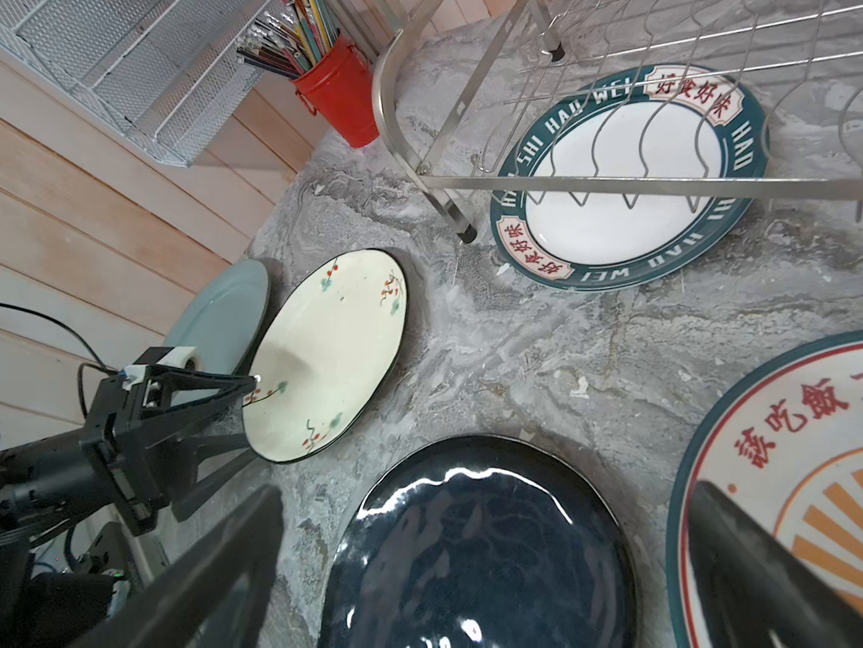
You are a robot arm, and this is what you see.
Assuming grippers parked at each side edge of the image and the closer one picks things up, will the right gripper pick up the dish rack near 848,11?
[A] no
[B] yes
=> B
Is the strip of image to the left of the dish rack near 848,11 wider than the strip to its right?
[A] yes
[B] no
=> A
